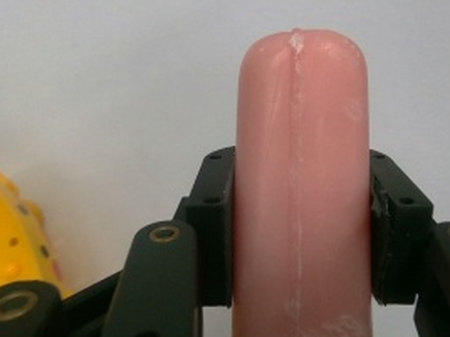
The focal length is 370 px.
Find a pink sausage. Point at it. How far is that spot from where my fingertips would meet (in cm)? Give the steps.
Where the fingertips would meet: at (286, 170), depth ≈ 10.8 cm
Pink sausage: at (301, 215), depth ≈ 7.9 cm
Forward = object depth − fingertip depth = 7.9 − 10.8 = -2.9 cm
Right of the fingertips ≈ 0.2 cm
Down from the fingertips ≈ 1.1 cm
Distance = √(forward² + right² + down²) = √((-2.9)² + 0.2² + 1.1²) = 3.1 cm
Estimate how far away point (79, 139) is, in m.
0.212
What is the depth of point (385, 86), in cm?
24.0
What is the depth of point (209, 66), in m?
0.234
